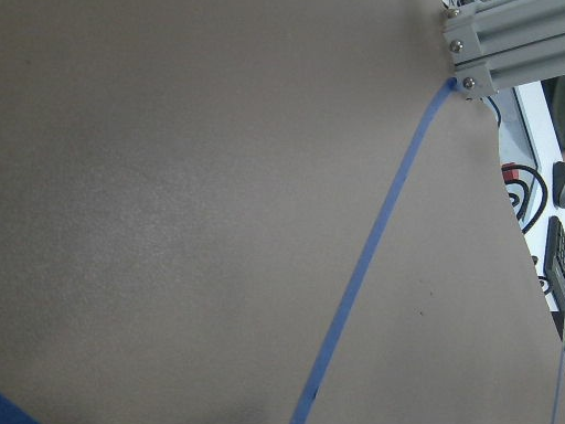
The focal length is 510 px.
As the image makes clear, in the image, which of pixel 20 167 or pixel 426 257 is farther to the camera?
pixel 426 257

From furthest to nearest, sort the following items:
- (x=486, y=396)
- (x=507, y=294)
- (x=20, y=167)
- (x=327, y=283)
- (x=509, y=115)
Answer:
(x=509, y=115)
(x=507, y=294)
(x=486, y=396)
(x=327, y=283)
(x=20, y=167)

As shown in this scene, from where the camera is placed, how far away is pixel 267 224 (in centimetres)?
22.7

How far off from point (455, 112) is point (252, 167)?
251mm

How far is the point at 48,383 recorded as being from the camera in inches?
5.71

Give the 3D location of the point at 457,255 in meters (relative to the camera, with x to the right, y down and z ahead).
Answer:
(0.133, 0.033, 0.394)

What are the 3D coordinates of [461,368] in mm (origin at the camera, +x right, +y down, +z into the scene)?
(132, 115, 379)

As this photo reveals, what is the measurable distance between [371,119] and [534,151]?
0.69 meters

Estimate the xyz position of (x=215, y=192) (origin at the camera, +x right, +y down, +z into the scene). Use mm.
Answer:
(-27, -8, 205)

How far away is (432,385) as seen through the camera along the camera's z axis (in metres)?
0.34

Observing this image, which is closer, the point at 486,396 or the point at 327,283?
the point at 327,283

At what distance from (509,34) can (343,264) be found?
230 millimetres

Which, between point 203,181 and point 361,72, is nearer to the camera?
point 203,181

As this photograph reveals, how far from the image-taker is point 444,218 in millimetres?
380

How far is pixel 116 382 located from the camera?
0.16 meters

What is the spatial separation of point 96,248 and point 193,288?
0.141ft

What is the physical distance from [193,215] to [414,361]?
19.7 cm

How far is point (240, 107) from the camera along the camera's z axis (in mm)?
222

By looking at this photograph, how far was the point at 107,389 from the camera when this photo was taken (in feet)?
0.52

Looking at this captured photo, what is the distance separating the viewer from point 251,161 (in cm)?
22.3

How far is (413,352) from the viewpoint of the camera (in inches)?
12.72

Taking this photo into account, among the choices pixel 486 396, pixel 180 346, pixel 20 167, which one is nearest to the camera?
pixel 20 167
